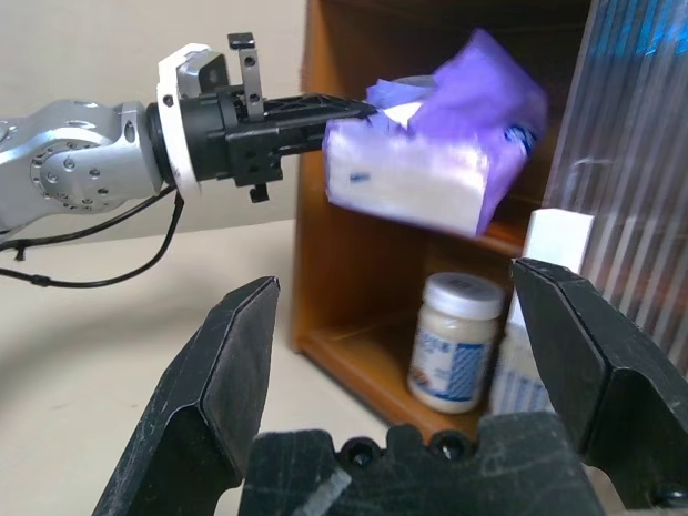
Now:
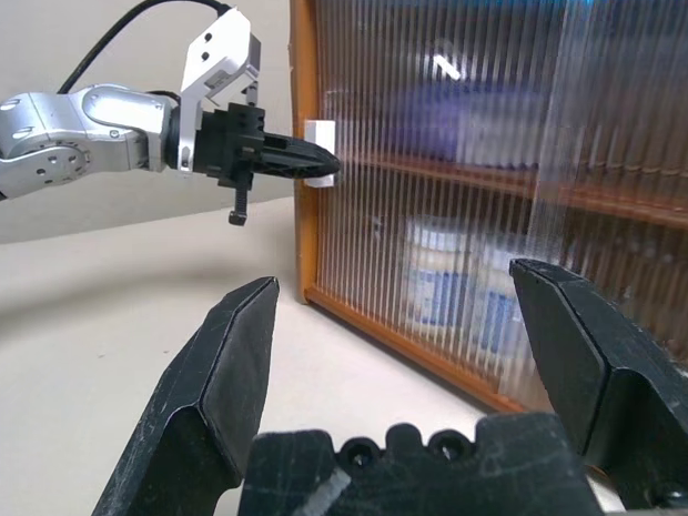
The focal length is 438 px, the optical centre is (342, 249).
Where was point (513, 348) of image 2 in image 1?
hidden
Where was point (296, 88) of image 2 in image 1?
hidden
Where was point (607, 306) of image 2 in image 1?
on the gripper
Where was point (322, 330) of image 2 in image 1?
[315, 385]
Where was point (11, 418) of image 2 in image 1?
out of view
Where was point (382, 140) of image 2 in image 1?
hidden
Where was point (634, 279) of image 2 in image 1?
hidden
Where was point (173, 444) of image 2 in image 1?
on the gripper
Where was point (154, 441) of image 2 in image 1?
on the gripper
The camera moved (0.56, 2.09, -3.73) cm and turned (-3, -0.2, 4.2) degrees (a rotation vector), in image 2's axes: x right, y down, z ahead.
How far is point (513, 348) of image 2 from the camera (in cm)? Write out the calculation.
In image 1: hidden, so can't triangulate
Estimated depth ~ 26.7 cm
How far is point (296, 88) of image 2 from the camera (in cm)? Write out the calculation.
In image 1: hidden, so can't triangulate
Estimated depth ~ 35.3 cm
